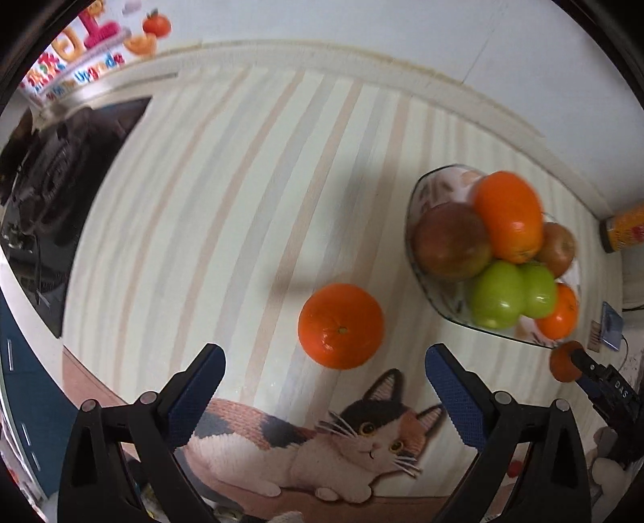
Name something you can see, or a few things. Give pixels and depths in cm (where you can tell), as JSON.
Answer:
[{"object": "striped mat", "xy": [226, 209], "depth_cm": 21.9}, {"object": "colourful carton", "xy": [81, 44]}, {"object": "patterned dish", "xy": [433, 193], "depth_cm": 20.9}, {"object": "dark stove burner", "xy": [52, 172]}]

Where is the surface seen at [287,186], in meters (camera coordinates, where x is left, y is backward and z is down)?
(0.034, -0.224, -0.083)

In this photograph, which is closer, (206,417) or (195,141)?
(206,417)

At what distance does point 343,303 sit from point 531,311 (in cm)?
18.0

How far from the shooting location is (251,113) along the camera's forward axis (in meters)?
0.238

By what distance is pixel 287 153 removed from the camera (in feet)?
0.755

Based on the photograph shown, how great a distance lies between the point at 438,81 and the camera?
210 mm

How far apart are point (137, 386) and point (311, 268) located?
0.755ft

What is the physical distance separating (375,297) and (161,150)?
301 millimetres

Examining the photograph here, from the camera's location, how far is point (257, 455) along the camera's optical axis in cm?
18.5

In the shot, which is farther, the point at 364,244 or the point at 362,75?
the point at 362,75

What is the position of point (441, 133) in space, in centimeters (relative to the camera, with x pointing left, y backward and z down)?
(-14.4, -24.1, -17.0)

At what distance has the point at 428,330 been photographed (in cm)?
20.7

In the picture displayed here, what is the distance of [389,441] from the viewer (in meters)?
0.190

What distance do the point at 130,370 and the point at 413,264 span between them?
0.303 meters

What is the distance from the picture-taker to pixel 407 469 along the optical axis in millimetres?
184

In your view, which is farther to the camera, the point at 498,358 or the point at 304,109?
the point at 304,109

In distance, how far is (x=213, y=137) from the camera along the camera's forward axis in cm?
23.2
